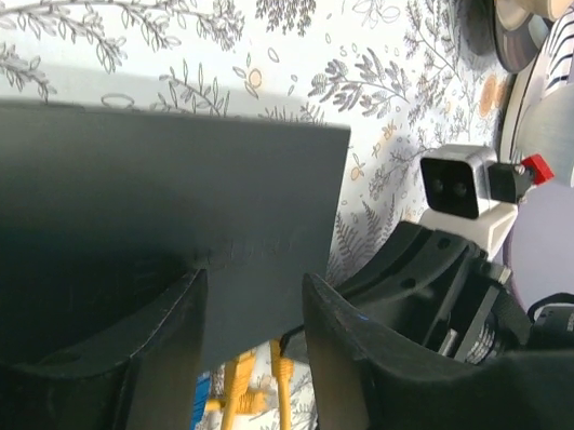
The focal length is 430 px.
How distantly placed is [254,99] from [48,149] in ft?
0.328

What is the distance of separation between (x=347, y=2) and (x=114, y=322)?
183mm

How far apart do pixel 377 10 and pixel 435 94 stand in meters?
0.110

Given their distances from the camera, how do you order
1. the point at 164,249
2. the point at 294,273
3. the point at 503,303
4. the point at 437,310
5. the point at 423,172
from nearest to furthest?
the point at 164,249
the point at 294,273
the point at 437,310
the point at 503,303
the point at 423,172

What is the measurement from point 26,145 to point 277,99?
4.68 inches

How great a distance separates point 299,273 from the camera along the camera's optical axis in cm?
20.1

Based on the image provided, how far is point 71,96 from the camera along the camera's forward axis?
123mm

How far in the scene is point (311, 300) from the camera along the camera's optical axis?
0.120 metres

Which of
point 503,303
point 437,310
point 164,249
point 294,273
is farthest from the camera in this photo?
point 503,303

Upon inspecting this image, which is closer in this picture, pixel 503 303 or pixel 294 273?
pixel 294 273

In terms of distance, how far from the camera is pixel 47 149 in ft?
0.326

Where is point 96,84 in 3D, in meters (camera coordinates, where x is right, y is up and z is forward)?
(-0.059, 0.040, 0.128)

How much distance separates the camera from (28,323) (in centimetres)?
10.5

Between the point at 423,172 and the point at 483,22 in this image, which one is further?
the point at 483,22

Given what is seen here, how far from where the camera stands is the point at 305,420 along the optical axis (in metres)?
0.315

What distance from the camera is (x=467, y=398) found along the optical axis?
41 millimetres

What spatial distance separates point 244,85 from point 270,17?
30 mm

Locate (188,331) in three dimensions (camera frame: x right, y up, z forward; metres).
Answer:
(-0.026, -0.031, 0.111)

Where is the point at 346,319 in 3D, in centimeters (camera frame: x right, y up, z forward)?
(1.4, -2.4, 9.8)

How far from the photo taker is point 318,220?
201mm

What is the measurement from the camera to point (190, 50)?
0.497 ft

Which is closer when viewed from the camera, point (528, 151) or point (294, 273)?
point (294, 273)

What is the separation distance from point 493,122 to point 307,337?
41.1cm
